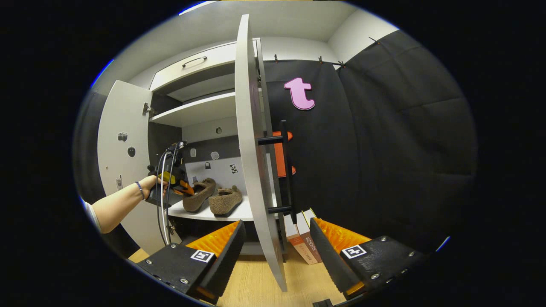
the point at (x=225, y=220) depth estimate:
40.7 centimeters
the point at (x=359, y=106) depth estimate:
76.3 centimeters
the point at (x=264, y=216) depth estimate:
13.9 centimeters
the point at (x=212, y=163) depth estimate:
69.4 centimeters
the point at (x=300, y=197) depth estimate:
80.2 centimeters
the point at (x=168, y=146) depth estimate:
55.1 centimeters
